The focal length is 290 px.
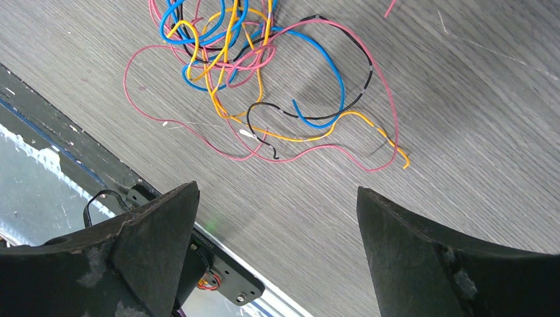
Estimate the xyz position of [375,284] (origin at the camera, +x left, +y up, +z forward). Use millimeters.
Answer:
(-40, -53, 122)

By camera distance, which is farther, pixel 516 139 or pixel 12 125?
pixel 12 125

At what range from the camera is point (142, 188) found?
330 mm

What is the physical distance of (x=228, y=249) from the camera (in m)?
0.333

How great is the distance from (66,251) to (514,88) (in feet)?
0.655

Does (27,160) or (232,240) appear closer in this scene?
(232,240)

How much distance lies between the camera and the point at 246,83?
0.683 feet

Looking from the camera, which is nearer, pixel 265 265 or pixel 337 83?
pixel 337 83

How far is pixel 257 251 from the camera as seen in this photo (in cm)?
31.3

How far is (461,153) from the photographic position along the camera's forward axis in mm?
177

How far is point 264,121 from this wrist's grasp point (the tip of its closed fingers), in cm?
8.5

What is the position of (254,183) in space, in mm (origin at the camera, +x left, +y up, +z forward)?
(25, -22, 259)

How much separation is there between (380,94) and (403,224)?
106 millimetres

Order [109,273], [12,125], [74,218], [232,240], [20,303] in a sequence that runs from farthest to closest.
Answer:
[74,218] > [12,125] > [232,240] > [109,273] > [20,303]

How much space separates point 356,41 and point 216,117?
0.419ft

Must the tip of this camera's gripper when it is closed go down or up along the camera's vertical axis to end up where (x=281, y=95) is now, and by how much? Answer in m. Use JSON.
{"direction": "up", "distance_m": 0.062}

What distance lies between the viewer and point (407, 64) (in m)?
0.162

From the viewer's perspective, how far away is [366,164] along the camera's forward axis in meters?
0.207

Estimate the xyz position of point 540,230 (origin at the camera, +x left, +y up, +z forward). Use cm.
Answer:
(-16.8, -4.6, 18.4)

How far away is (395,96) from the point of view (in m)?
0.174

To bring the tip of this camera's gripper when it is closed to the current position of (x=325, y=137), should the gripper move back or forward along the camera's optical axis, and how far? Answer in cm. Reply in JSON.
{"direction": "forward", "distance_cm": 5.7}

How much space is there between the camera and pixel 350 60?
0.567 feet

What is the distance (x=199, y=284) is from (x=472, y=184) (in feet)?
1.120

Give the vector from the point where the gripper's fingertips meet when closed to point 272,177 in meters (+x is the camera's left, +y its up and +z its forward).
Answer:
(0.005, 0.001, 0.099)

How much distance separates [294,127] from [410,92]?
81 millimetres

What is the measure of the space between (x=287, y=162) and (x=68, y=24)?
22.3 centimetres

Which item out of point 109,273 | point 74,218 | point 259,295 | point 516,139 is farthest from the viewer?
point 74,218
